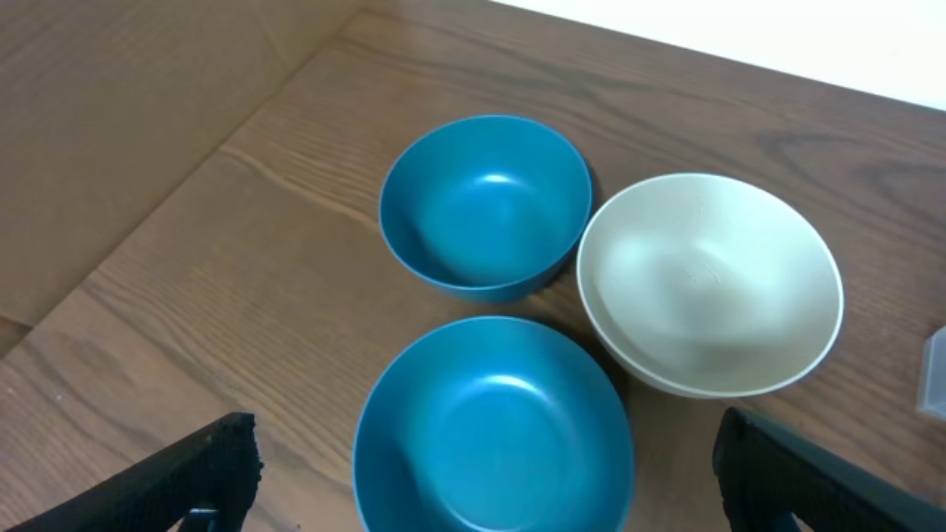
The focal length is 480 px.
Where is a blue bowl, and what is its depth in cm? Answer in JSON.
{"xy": [494, 449], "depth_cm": 34.3}
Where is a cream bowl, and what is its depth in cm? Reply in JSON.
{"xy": [711, 288], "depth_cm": 38.2}
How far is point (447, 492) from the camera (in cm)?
33.4
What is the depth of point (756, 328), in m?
0.36
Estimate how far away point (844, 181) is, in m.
0.42
